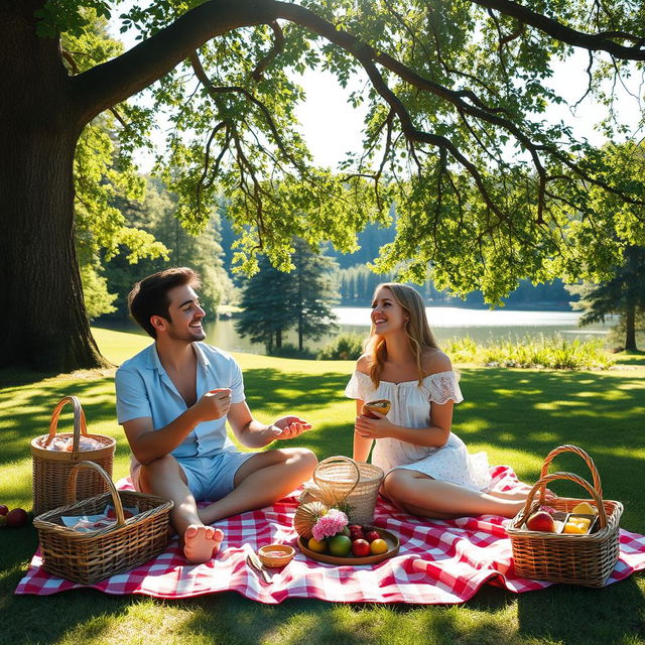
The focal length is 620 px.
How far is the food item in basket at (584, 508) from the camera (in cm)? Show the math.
Edges: (572, 509), (598, 511)
Physical size ≈ 13.8 cm
Size in the image = sqrt((598 - 572)^2 + (511 - 509)^2) = 26 px
Depth = focal length * physical size / size in the image = 620 * 13.8 / 26 = 329.1 cm
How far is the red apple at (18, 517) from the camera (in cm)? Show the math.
Edges: (6, 517), (28, 517)
Physical size ≈ 13.4 cm
Size in the image = 28 - 6 = 22 px
Depth = focal length * physical size / size in the image = 620 * 13.4 / 22 = 377.6 cm
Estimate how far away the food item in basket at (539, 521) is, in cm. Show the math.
Edges: (526, 525), (555, 525)
Physical size ≈ 13.9 cm
Size in the image = 555 - 526 = 29 px
Depth = focal length * physical size / size in the image = 620 * 13.9 / 29 = 297.2 cm
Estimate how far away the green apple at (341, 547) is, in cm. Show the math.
Edges: (327, 545), (352, 545)
Physical size ≈ 12.6 cm
Size in the image = 352 - 327 = 25 px
Depth = focal length * physical size / size in the image = 620 * 12.6 / 25 = 312.5 cm
